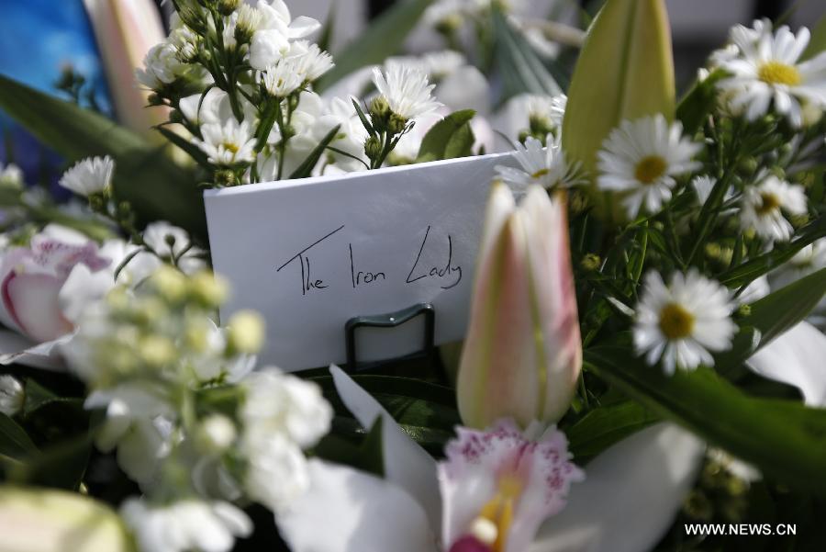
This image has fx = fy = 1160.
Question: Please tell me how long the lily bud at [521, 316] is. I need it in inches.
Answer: 2.6 in

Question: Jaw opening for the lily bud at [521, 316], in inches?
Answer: 1.2 in

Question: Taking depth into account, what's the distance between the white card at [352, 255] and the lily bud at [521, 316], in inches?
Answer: 3.1 in

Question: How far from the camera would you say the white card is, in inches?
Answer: 15.0 in

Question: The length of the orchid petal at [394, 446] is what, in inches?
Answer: 2.3 in

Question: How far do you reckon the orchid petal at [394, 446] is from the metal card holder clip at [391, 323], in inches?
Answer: 2.1 in

